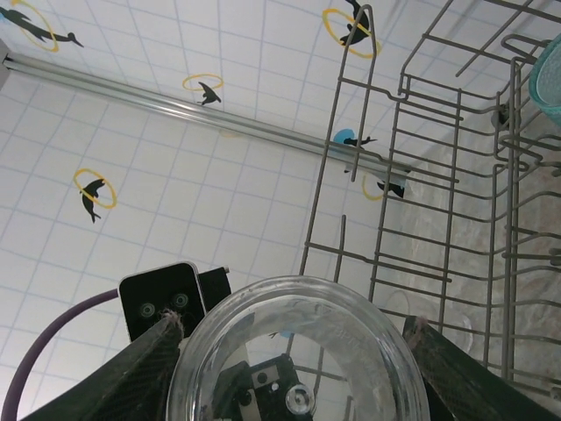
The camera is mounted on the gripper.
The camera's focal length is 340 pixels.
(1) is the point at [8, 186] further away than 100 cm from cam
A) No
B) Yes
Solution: A
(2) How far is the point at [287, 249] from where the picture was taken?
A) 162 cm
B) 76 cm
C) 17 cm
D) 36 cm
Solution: B
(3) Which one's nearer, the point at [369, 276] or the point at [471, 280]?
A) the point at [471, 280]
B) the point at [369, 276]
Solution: A
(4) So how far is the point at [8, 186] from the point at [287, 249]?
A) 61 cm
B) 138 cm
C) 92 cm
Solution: A
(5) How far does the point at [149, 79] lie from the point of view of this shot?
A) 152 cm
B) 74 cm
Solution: B
